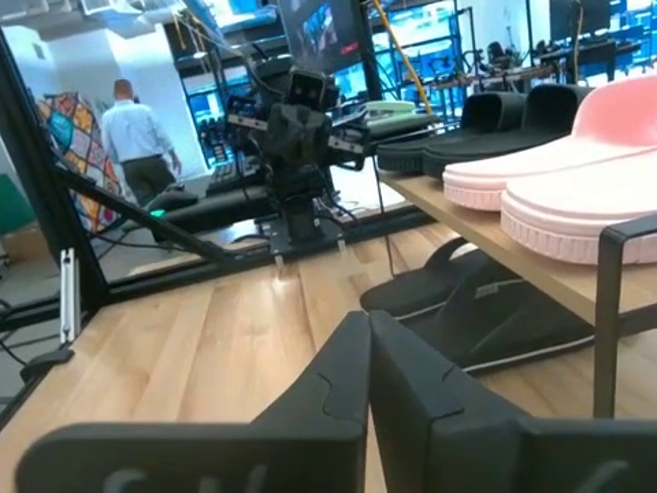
Question: Please determine how far apart the point at (602, 397) and the point at (601, 356) are. (in millimeters)
Answer: 21 mm.

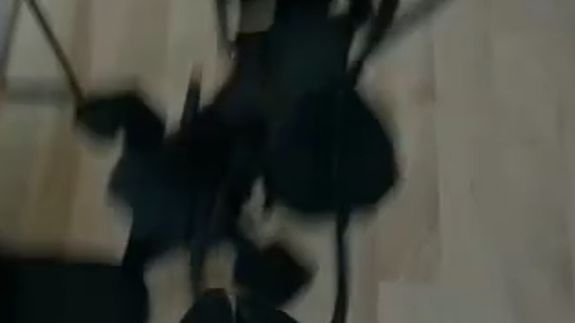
Question: Please determine how far apart the point at (533, 164) and the point at (239, 274) are. (in millimeters)
Answer: 286 mm.

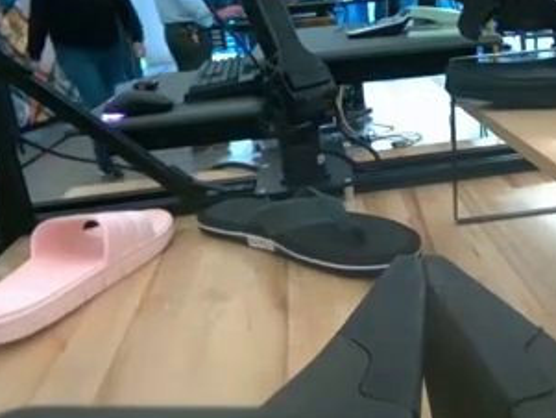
Question: Please determine how far apart the point at (327, 326) and the point at (409, 30) are. (in millimeters)
Answer: 764 mm.

